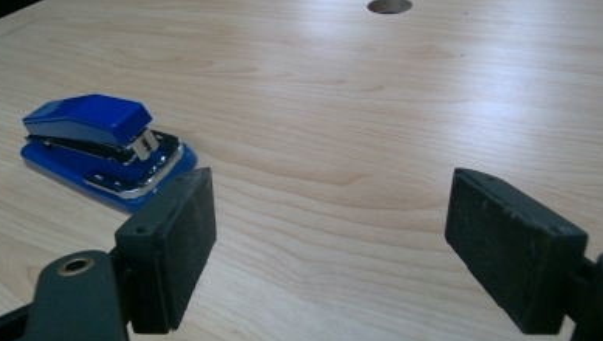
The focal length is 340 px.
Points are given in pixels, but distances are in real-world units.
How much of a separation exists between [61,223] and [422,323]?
21.5 cm

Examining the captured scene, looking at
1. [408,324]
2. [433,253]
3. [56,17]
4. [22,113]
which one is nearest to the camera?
[408,324]

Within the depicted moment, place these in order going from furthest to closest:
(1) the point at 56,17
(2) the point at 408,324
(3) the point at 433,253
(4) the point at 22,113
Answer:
(1) the point at 56,17 → (4) the point at 22,113 → (3) the point at 433,253 → (2) the point at 408,324

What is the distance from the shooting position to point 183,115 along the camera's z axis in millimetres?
275

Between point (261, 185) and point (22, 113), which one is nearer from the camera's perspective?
point (261, 185)

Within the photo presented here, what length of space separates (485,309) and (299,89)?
0.204m

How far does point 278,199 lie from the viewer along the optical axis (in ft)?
0.664

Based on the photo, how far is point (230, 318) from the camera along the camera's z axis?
156mm

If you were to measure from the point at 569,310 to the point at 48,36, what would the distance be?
0.565 metres

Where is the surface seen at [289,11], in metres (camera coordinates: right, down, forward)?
(-0.015, -0.189, 0.401)

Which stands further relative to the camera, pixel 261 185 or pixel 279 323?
pixel 261 185

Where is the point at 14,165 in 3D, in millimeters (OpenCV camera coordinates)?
(-218, -4, 257)

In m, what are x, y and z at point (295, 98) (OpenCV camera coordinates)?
(-0.005, -0.058, 0.274)

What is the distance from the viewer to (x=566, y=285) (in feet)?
0.217

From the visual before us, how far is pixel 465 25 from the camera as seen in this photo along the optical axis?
1.067ft

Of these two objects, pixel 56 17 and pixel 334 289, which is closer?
pixel 334 289

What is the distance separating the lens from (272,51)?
33.4 centimetres

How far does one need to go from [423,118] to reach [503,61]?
0.104 meters

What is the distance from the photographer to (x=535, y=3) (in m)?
0.339

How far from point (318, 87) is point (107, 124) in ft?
0.527

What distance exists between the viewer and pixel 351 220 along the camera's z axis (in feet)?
0.610

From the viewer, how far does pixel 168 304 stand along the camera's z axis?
7.0 centimetres

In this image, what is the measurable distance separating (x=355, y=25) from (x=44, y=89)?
323mm
